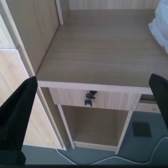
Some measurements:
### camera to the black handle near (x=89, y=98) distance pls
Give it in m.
Approximately 0.472 m.

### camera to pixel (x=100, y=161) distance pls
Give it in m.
Approximately 0.927 m.

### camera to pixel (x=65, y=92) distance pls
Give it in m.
Approximately 0.485 m.

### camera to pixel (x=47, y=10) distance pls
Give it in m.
Approximately 0.510 m.

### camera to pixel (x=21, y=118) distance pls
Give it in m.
Approximately 0.094 m.

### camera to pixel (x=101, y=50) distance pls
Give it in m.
Approximately 0.523 m.

